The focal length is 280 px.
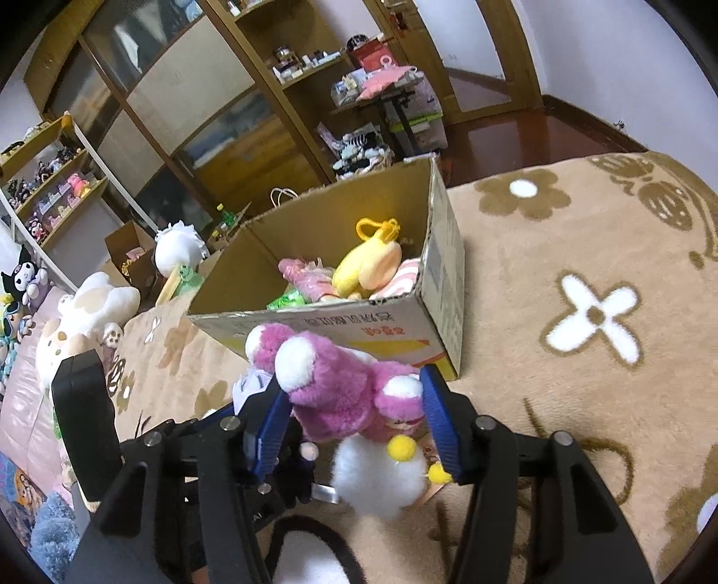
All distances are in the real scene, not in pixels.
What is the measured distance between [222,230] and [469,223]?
1223 millimetres

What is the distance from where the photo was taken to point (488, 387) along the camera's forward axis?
0.18 meters

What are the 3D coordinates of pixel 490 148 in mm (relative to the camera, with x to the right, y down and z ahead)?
(717, -813, 1212)

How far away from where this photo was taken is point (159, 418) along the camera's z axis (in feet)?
1.13

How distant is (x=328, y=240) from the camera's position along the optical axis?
0.31 metres

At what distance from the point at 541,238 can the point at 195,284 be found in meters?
0.99

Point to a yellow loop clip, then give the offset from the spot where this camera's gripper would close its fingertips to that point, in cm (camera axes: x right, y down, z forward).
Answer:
[390, 229], offset (2.7, -9.6, 10.3)

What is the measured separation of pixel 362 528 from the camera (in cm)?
15.3

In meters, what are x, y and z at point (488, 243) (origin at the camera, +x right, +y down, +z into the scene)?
(0.132, -0.056, 0.256)

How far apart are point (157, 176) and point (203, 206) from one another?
1.327 ft

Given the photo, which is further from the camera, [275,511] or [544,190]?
[544,190]

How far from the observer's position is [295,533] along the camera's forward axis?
0.17 m

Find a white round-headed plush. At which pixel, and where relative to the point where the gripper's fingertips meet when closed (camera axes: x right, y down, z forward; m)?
[177,249], offset (-0.706, -0.227, 0.778)

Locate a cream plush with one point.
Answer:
(90, 310)

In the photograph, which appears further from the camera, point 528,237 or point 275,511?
point 528,237

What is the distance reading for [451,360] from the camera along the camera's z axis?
0.17 meters

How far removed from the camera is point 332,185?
24.9 centimetres

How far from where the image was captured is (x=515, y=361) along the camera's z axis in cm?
18.0

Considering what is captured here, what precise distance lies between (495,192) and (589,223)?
0.406 ft
